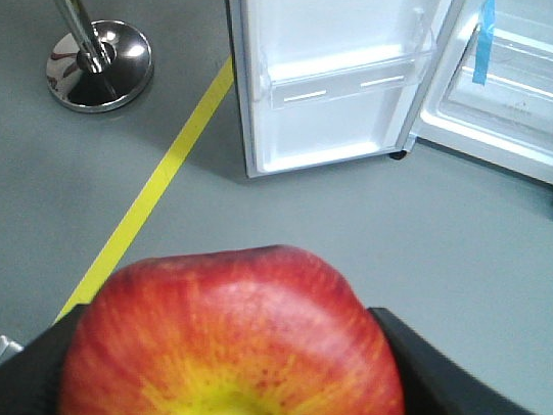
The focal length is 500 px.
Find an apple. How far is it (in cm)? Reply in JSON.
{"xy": [229, 364], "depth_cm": 8.9}
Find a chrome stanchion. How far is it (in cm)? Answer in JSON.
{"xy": [99, 65], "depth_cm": 140.3}
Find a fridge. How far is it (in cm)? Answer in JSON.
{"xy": [352, 73], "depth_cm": 85.6}
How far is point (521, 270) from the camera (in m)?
1.11
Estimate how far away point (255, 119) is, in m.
0.98
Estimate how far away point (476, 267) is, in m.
1.13
